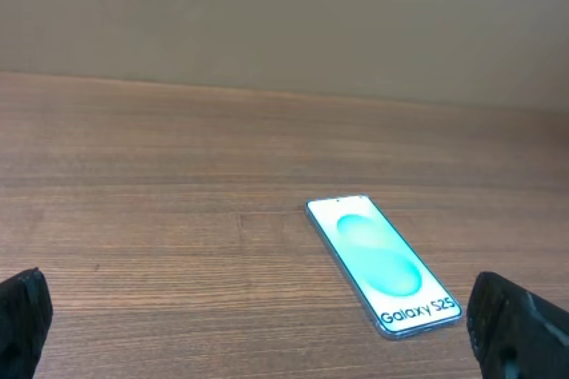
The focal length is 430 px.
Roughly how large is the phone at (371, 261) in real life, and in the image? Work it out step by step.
Physical size ≈ 14.2 cm
Edges: (319, 200), (428, 328)
Size in pixels = √((428 − 319)² + (328 − 200)²) = 168 px
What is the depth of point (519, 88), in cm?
71.7
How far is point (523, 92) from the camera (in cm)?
72.2
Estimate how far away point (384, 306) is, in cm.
31.3
